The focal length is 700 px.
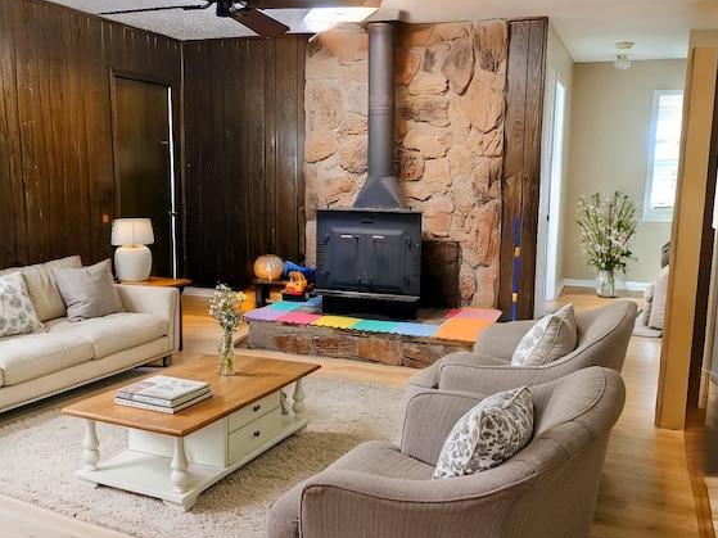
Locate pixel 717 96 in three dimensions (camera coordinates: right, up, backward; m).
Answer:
(1.78, 0.85, -3.50)

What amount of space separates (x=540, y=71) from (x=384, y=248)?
6.19 ft

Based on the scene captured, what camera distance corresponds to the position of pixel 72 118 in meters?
5.57

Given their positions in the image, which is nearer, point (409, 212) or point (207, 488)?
point (207, 488)

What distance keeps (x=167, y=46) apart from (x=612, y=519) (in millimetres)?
5717

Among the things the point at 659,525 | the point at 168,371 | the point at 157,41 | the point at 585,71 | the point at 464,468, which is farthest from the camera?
the point at 585,71

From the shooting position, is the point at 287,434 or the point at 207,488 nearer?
the point at 207,488

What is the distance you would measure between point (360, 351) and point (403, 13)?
265cm

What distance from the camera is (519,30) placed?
5.63 m

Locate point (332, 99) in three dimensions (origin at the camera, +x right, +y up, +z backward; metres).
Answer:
(-0.24, 1.49, -6.16)

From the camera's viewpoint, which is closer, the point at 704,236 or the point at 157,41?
the point at 704,236

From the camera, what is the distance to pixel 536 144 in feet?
18.6

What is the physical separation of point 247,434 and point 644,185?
631 cm

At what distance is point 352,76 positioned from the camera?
19.9 feet

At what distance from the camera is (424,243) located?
6012mm

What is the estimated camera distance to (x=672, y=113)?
7852 mm

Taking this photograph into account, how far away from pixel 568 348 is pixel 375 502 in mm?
1434

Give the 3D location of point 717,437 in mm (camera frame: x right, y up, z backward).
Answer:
(1218, -572, -2390)

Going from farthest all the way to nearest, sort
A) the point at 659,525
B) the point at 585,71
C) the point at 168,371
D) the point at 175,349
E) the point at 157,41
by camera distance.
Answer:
the point at 585,71, the point at 157,41, the point at 175,349, the point at 168,371, the point at 659,525

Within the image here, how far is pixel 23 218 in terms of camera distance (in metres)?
5.16

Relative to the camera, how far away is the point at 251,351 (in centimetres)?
545

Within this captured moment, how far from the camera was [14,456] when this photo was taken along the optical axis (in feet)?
10.9

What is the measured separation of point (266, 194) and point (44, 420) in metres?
3.45
